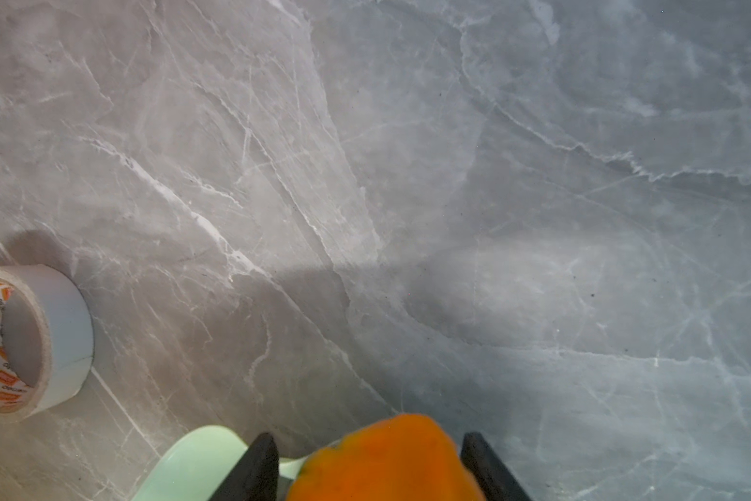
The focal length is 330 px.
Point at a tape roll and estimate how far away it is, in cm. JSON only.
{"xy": [6, 302], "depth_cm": 23.2}
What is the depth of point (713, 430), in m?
0.147
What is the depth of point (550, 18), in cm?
15.3
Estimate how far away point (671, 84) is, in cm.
14.4
